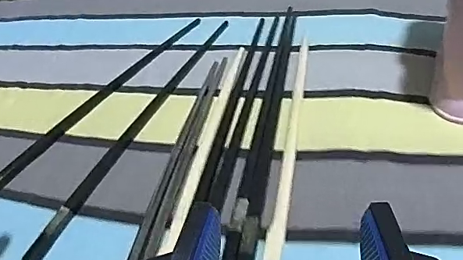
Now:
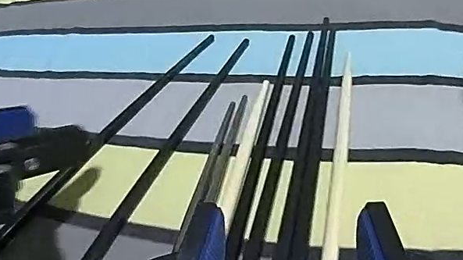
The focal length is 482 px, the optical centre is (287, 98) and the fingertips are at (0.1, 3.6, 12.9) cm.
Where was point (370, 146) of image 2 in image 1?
[320, 88]
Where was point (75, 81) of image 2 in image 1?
[86, 50]
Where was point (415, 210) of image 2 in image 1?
[353, 128]
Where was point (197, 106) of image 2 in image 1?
[186, 65]
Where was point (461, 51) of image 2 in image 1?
[395, 30]
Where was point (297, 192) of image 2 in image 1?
[264, 118]
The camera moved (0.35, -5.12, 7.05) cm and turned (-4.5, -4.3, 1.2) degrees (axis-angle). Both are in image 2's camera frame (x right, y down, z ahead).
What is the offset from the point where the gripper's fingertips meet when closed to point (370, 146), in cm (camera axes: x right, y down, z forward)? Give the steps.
Same point in image 1: (320, 88)
Lens distortion: small
Without the rotation = (320, 88) rotated by (4.5, 4.3, -1.2) degrees = (356, 49)
Shift in y = 49 - 146 = -97 px
Pixels from centre = 49 - 98 = -49 px
Depth = (focal length × move down - pixels from centre × move ahead) / shift = (482 × (-5.12) - (-49) × 7.05) / (-97) = (-2467.84 - (-345.45)) / (-97) = -2122.39 / (-97) = 21.9 cm
Right of the camera = (x - centre x) × depth / focal length = (370 - 287) × 21.9 / 482 = 3.8 cm
Down from the camera = (y - centre y) × depth / focal length = (146 - 98) × 21.9 / 482 = 2.2 cm
Offset = (right, down, depth) - fingertips = (3.8, 2.2, 21.9) - (0.1, 3.6, 12.9) = (3.7, -1.4, 9.0) cm
Between the fingers? no
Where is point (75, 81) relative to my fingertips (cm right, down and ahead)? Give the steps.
Same point in image 1: (86, 50)
Lens distortion: significant, but it mostly cancels in the depth
Without the rotation = (86, 50) rotated by (4.5, 4.3, -1.2) degrees = (124, 17)
Shift in y = 17 - 81 = -64 px
Pixels from centre = 17 - 98 = -81 px
Depth = (focal length × move down - pixels from centre × move ahead) / shift = (482 × (-5.12) - (-81) × 7.05) / (-64) = (-2467.84 - (-571.05)) / (-64) = -1896.79 / (-64) = 29.6 cm
Right of the camera ≈ -14.0 cm
Down from the camera ≈ -1.1 cm
Offset = (right, down, depth) - fingertips = (-14.0, -1.1, 29.6) - (0.1, 3.6, 12.9) = (-14.1, -4.7, 16.7) cm
Between the fingers? no
